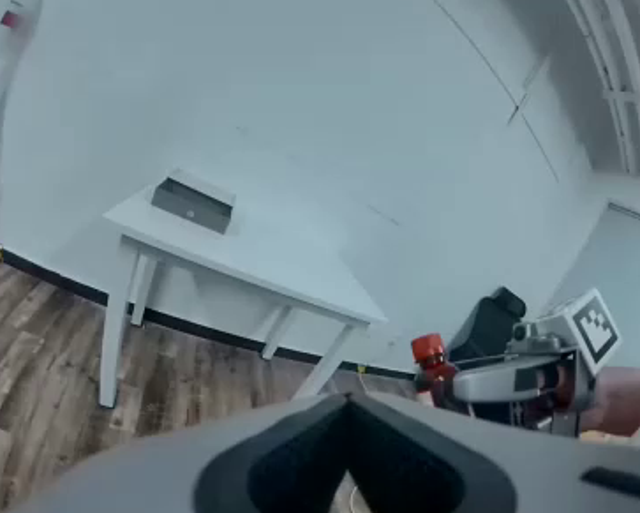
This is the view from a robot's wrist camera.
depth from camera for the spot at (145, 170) Depth: 94.0cm.
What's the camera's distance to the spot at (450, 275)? The depth is 160.8cm.
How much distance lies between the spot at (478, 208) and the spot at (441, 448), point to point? It comes to 170.2cm.
